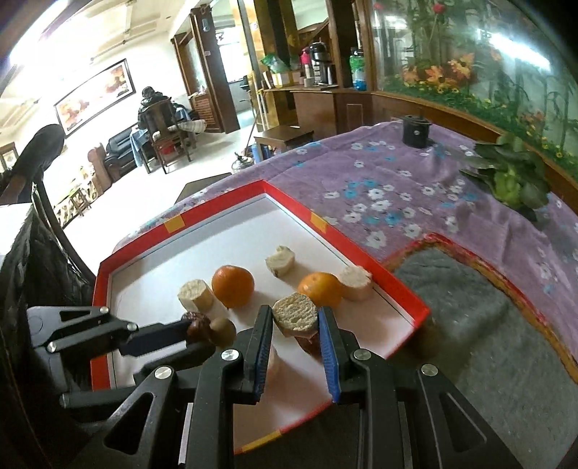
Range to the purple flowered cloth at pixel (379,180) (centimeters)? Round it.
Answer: About 30 cm from the camera.
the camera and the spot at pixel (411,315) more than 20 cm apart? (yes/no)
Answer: no
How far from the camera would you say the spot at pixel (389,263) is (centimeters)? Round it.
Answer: The spot at pixel (389,263) sits about 20 cm away.
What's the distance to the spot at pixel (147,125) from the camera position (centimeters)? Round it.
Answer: Estimated at 200 cm.
